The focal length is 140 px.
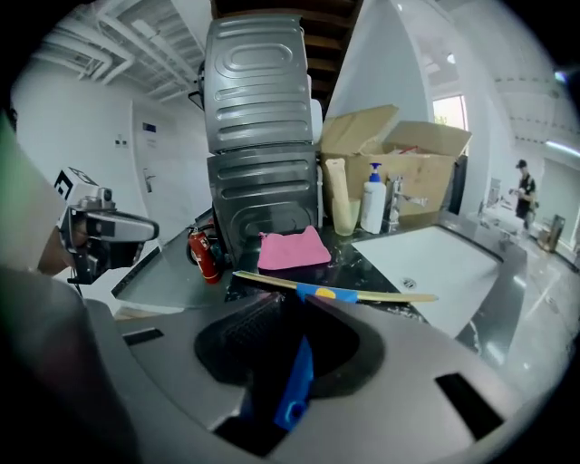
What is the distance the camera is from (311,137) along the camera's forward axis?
543mm

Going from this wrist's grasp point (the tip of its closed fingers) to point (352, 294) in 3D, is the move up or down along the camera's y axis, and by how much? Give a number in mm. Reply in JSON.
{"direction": "down", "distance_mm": 39}

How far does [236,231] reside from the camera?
668 millimetres

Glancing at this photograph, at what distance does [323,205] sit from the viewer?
0.745 metres

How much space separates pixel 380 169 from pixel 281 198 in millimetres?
427

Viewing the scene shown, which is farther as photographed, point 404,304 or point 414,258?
point 414,258

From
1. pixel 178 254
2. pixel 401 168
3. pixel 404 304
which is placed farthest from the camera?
pixel 178 254

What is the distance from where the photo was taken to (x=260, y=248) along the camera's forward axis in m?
0.341

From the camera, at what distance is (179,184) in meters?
2.010

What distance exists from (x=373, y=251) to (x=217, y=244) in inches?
47.61

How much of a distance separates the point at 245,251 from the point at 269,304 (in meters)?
0.270

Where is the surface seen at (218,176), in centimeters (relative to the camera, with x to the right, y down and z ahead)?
(-32.4, -23.5, 55.1)

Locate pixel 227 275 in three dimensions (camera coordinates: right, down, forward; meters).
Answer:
(-0.520, 0.391, 1.033)

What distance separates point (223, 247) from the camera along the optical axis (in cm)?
72.8

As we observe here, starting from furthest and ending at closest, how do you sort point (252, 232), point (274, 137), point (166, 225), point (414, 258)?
point (166, 225), point (252, 232), point (274, 137), point (414, 258)

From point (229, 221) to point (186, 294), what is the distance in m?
0.789

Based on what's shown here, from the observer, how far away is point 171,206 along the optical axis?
5.897 ft

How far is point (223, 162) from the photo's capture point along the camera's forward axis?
0.530m

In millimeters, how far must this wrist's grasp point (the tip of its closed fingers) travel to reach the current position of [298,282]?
129

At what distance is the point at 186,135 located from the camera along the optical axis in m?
2.045

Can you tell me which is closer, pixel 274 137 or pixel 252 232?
pixel 274 137

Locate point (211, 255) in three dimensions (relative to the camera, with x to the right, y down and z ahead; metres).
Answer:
(-0.590, 0.197, 0.922)

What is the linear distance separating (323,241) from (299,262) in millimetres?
117

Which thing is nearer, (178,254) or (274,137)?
(274,137)

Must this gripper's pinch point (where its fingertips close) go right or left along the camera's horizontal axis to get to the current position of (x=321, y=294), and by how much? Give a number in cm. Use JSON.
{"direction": "right", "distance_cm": 4.6}

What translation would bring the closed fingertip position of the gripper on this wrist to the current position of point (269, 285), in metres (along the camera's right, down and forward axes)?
(-0.030, 0.043, 0.115)

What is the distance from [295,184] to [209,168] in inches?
15.80
